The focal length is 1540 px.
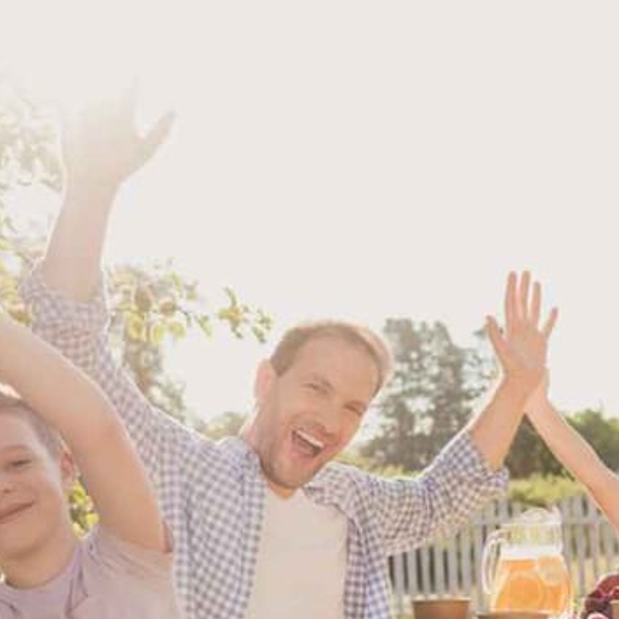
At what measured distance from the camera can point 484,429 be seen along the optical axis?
3.28 m

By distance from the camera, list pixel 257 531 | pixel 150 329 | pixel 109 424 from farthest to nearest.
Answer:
pixel 150 329, pixel 257 531, pixel 109 424

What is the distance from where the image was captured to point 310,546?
310cm

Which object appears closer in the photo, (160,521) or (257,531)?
(160,521)

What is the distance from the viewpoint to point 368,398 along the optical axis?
310cm

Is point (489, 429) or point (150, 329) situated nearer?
point (489, 429)

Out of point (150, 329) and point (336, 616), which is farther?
point (150, 329)

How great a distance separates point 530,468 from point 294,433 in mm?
39066

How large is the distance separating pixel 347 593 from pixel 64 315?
1002 millimetres

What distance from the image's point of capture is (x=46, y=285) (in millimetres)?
2635

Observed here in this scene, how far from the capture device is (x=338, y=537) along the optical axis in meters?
3.18

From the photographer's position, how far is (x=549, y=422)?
4065 millimetres

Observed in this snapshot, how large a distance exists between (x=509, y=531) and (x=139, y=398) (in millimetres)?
824

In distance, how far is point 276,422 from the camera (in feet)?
10.1

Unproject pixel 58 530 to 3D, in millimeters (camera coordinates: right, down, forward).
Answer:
(-398, 353, 2485)

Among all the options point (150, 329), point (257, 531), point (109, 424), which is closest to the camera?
point (109, 424)

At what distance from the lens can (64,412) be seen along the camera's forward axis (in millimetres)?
2255

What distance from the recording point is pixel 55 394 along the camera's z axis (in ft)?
7.37

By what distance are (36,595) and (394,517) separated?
101cm

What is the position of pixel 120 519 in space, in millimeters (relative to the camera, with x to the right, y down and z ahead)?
(-290, 324, 2392)

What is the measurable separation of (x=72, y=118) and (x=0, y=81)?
213 cm

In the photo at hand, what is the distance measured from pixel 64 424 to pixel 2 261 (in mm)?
2864

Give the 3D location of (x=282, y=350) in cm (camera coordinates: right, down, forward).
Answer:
(-5, 8, 316)
